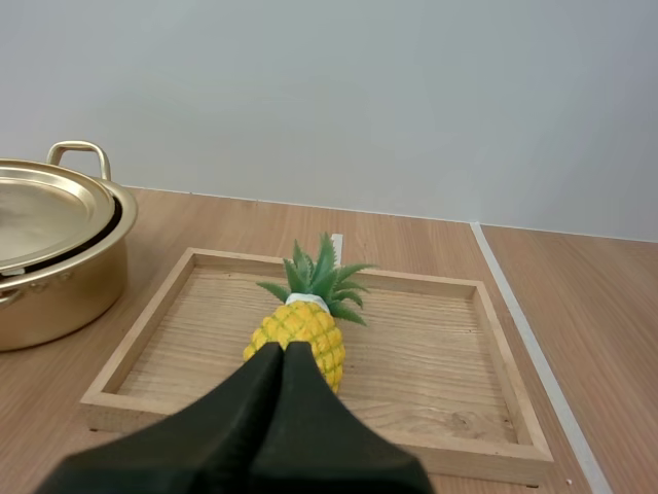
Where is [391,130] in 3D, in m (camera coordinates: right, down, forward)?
(0.064, -0.130, 0.429)

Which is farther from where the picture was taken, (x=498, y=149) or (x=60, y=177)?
(x=498, y=149)

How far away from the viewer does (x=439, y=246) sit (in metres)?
0.435

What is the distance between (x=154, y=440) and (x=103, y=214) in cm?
28.9

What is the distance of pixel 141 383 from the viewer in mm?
248

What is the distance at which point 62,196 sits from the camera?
0.318 meters

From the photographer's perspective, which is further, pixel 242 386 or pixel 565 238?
pixel 565 238

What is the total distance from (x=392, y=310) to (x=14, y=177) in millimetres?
334

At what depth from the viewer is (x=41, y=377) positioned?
0.843ft

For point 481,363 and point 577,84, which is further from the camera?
point 577,84

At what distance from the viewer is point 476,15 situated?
35.8 cm

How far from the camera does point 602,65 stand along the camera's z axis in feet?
1.226

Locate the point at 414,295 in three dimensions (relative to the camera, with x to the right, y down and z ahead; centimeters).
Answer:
(7.2, 3.9, 34.5)

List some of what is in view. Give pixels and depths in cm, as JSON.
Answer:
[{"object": "small yellow pineapple", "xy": [305, 327], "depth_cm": 22.0}, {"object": "gold pot", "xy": [51, 257], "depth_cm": 24.8}, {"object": "wooden tray", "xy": [452, 350], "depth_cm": 29.5}]

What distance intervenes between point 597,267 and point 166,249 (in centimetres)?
45.2

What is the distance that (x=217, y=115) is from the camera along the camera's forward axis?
43.4 cm

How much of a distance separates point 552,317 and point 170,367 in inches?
12.42

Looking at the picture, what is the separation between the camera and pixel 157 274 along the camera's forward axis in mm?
355
